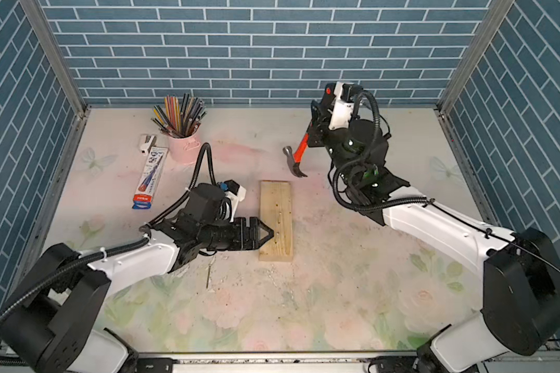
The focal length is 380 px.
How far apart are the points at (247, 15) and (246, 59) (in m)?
0.144
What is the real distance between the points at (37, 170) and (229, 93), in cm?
59.4
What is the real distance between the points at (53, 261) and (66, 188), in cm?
63.6
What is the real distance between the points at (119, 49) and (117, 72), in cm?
9.0
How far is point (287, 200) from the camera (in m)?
0.974
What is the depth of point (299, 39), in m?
1.073
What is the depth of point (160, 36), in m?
1.074
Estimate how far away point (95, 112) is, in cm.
122.9
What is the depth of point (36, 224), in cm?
102.1
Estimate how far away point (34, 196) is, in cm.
102.0
